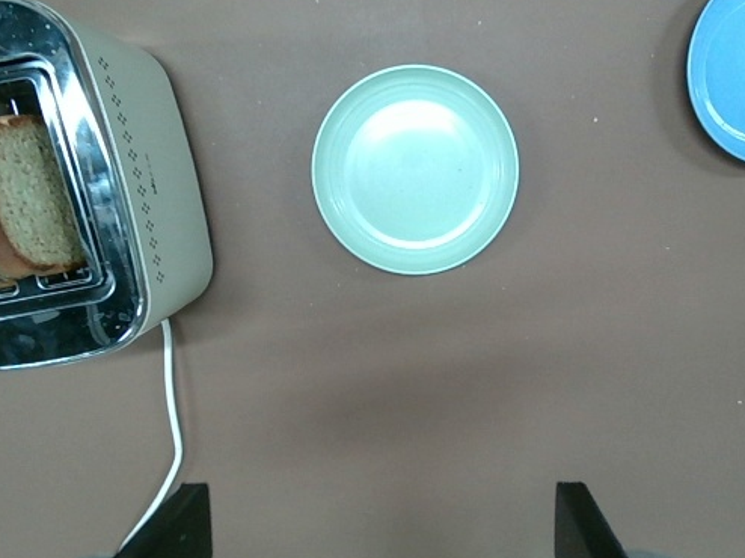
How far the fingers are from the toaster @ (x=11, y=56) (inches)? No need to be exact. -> 15 in
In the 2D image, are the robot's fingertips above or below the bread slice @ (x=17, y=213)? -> below
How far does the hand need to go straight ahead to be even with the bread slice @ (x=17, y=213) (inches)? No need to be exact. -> 9 in
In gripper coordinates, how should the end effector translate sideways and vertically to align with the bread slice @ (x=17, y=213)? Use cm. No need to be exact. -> 25 cm left; 8 cm up
